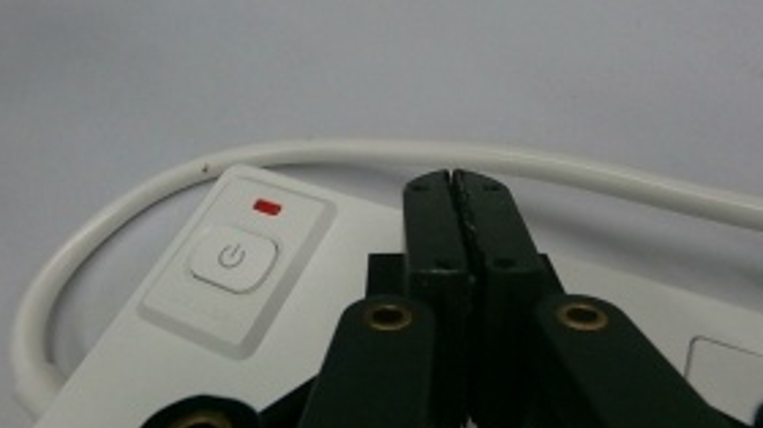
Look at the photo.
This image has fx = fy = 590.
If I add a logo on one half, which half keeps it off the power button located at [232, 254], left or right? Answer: Right.
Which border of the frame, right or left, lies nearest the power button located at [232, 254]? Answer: Left.
